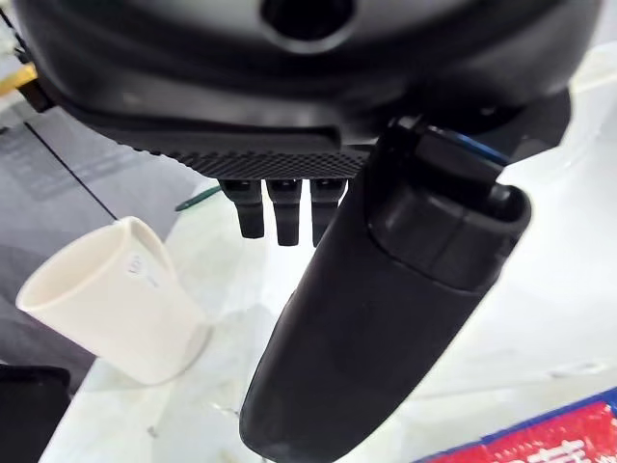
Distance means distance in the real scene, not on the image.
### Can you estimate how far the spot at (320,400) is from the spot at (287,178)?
~2.8 inches

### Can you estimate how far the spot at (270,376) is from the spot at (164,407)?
~9.7 inches

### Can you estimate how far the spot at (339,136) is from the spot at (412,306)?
~1.5 inches

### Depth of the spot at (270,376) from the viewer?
~3.2 inches

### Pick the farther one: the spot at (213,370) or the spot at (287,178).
the spot at (213,370)

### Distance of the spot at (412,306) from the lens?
~2.4 inches

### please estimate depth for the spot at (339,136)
~2.4 inches

